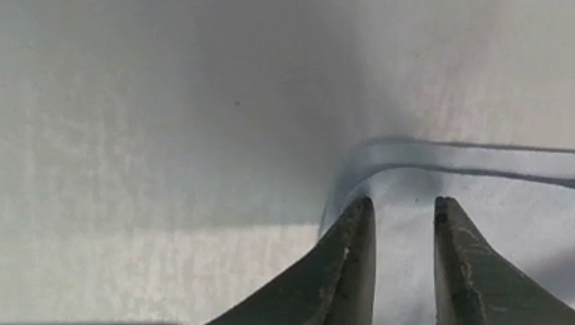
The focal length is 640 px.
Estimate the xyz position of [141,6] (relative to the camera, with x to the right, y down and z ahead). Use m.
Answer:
(-0.025, -0.028, 0.119)

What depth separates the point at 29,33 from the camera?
0.119 metres

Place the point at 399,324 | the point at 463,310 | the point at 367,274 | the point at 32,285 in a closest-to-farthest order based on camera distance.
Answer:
the point at 463,310 → the point at 367,274 → the point at 32,285 → the point at 399,324

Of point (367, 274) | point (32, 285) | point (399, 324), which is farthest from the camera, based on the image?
point (399, 324)

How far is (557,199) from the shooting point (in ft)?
0.533

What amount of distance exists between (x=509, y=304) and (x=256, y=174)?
7.2 centimetres

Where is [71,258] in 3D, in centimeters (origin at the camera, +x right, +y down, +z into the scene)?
(-4.4, 2.0, 14.5)

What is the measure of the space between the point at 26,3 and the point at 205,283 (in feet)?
0.237

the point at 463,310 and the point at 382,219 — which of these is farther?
the point at 382,219

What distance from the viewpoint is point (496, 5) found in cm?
13.0

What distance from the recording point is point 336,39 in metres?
0.128

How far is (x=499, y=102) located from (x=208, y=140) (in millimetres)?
66

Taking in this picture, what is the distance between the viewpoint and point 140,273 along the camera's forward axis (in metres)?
0.151

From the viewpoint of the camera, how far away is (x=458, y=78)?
13.8 cm

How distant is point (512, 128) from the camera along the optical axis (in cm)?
14.8

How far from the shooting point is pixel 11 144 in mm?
129

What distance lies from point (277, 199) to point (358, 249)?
3.7cm

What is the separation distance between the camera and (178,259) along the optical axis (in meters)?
0.151

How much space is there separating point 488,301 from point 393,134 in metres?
0.065

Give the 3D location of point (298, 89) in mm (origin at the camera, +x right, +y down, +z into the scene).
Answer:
(3, -15, 133)

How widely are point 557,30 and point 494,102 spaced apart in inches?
0.85

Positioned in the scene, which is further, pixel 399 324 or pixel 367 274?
pixel 399 324
